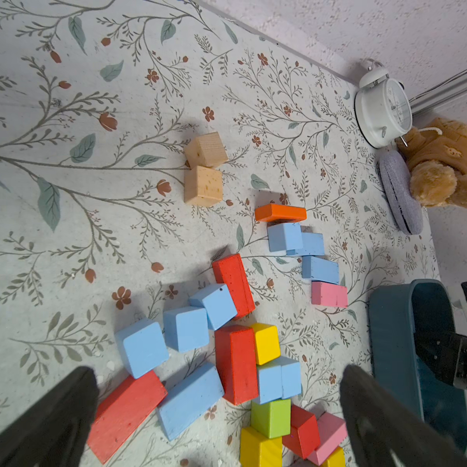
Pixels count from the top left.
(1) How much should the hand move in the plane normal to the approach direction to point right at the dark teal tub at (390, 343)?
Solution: Go 24.8 centimetres to the right and 22.6 centimetres down.
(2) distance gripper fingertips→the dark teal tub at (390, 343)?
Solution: It measures 39.7 centimetres.
